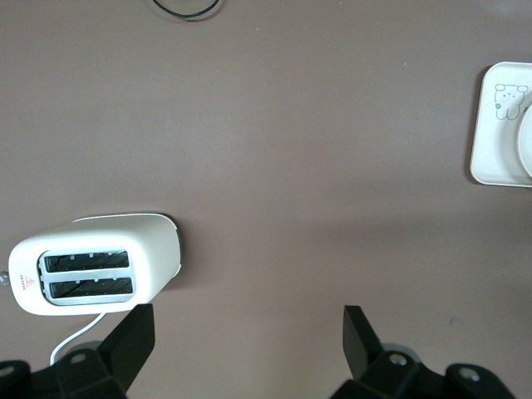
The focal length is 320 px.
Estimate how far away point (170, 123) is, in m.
0.607
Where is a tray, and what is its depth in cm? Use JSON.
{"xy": [491, 133], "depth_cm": 59.5}
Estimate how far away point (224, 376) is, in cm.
67.1
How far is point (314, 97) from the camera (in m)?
0.597
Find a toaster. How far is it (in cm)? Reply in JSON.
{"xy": [96, 262], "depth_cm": 51.0}
